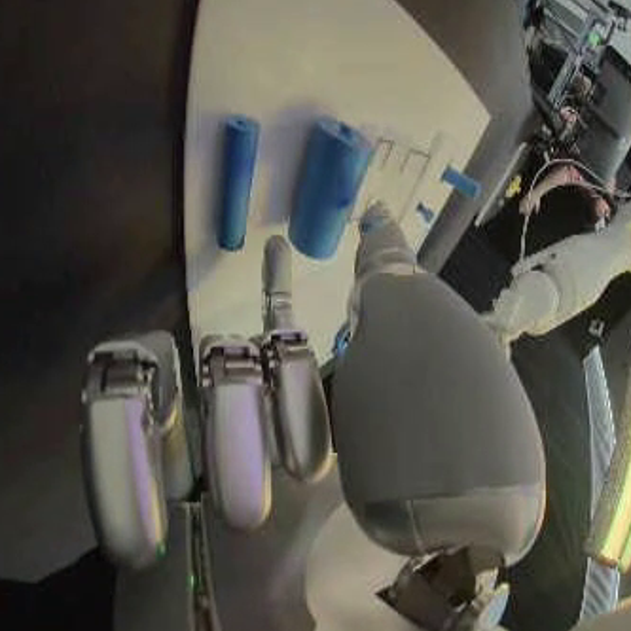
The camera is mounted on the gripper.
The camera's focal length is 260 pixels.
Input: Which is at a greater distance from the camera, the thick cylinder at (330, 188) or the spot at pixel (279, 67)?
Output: My answer is the thick cylinder at (330, 188).
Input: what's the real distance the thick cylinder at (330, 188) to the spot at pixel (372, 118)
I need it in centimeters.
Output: Straight line: 6.1 cm.
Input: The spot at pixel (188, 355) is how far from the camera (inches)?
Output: 6.7 in from the camera.
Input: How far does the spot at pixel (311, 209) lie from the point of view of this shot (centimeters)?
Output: Roughly 13.0 cm from the viewpoint.
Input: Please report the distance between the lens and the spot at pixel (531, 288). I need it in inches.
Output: That's 13.2 in.
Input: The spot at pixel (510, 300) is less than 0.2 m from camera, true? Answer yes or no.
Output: No.
